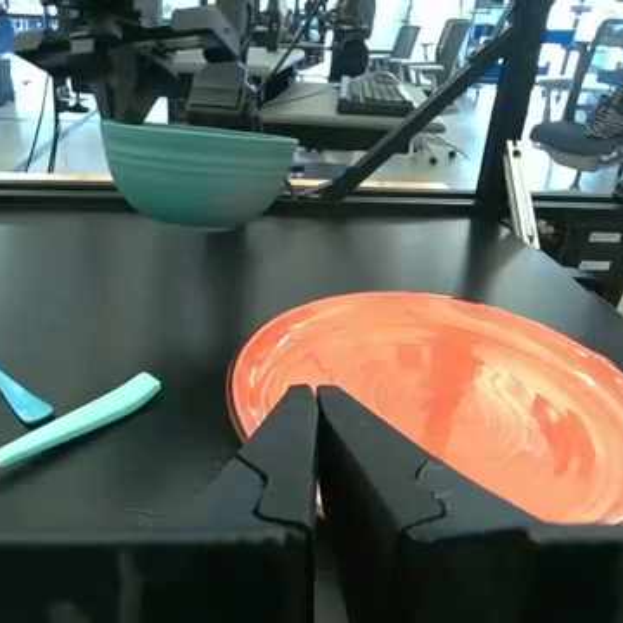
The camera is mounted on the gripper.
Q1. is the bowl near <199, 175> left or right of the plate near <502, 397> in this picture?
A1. Left

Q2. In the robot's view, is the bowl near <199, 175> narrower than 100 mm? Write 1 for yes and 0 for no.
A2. 1

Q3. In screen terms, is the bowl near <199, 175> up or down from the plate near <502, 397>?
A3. Up

